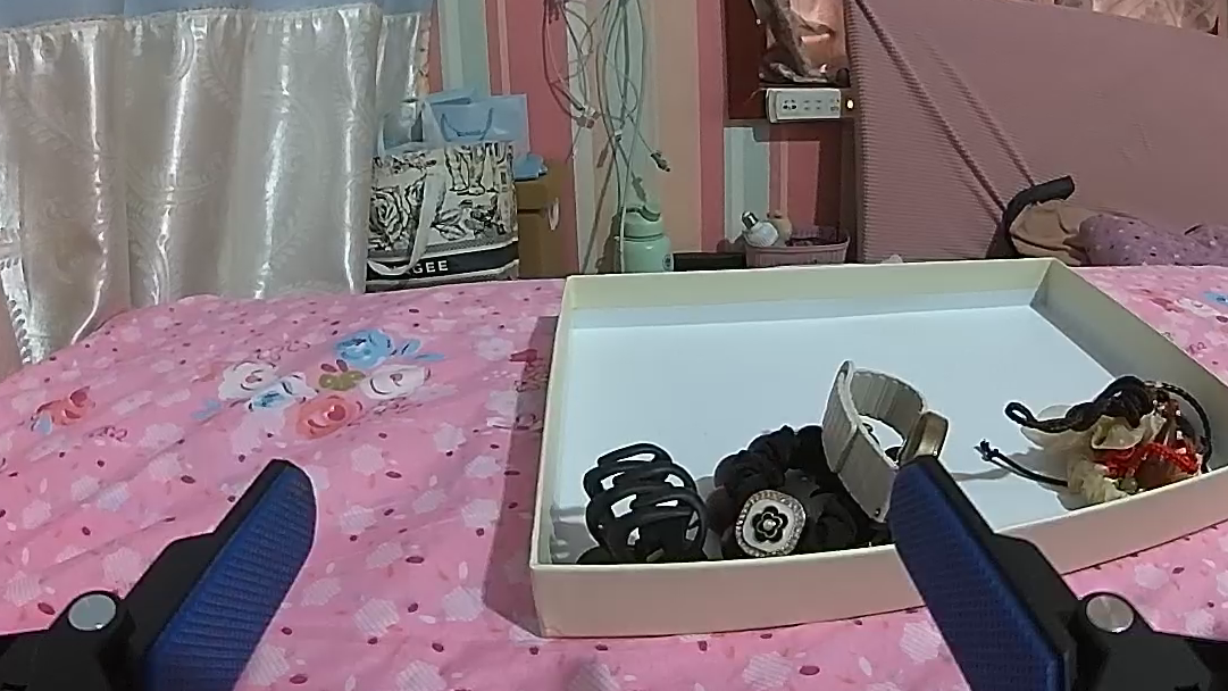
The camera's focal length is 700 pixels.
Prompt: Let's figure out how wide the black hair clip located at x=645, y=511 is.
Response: 3.6 cm

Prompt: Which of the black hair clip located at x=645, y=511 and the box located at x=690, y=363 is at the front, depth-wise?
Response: the black hair clip

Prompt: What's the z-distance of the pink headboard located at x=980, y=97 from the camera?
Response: 116.1 cm

